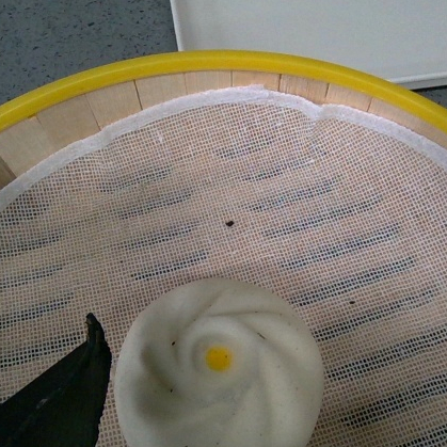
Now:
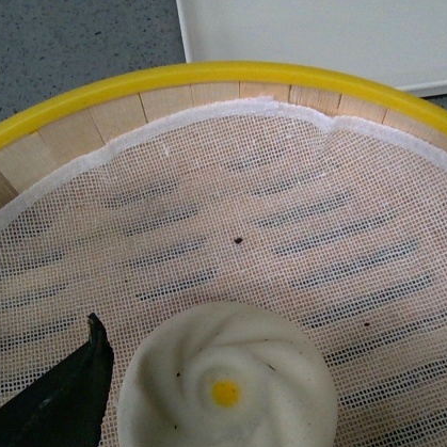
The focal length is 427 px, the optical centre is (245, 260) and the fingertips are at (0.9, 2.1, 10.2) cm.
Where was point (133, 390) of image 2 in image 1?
[130, 359]
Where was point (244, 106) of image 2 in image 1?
[236, 94]
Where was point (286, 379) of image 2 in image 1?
[275, 347]
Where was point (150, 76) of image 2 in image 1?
[145, 63]
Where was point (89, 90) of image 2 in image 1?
[85, 76]
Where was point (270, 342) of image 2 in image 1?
[260, 314]
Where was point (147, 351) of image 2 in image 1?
[143, 323]
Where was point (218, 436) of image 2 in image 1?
[211, 398]
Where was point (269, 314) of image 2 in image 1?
[259, 289]
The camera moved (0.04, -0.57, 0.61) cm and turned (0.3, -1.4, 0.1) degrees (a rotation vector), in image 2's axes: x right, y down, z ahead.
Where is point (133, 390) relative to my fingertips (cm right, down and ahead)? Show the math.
Same point in image 1: (130, 359)
Lens distortion: small
Without the rotation = (130, 359) rotated by (-0.3, 1.4, -0.1) degrees = (141, 361)
Parallax in y = 361 − 390 = -29 px
Pixels from centre = 361 − 260 = 101 px
Depth = (focal length × move down − pixels from centre × move ahead) / parallax = (427 × (-0.57) − 101 × 0.61) / (-29) = (-243.39 − 61.61) / (-29) = -305 / (-29) = 10.5 cm
Right of the camera = (x − centre x) × depth / focal length = (133 − 245) × 10.5 / 427 = -2.8 cm
Down from the camera = (y − centre y) × depth / focal length = (390 − 260) × 10.5 / 427 = 3.2 cm
Offset = (right, down, depth) − fingertips = (-2.8, 3.2, 10.5) − (0.9, 2.1, 10.2) = (-3.7, 1.1, 0.3) cm
Between the fingers? maybe
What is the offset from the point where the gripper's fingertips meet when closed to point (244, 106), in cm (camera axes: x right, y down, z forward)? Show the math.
Same point in image 1: (236, 94)
Lens distortion: small
Without the rotation = (236, 94) rotated by (-0.3, 1.4, -0.1) degrees = (246, 97)
Parallax in y = 97 − 106 = -9 px, too small to triangulate
Depth by eye ≈ 15.1 cm
Right of the camera = (x − centre x) × depth / focal length = (244 − 245) × 15.1 / 427 = 0.0 cm
Down from the camera = (y − centre y) × depth / focal length = (106 − 260) × 15.1 / 427 = -5.4 cm
Offset = (right, down, depth) − fingertips = (0.0, -5.4, 15.1) − (0.9, 2.1, 10.2) = (-0.9, -7.5, 4.9) cm
Between the fingers? no
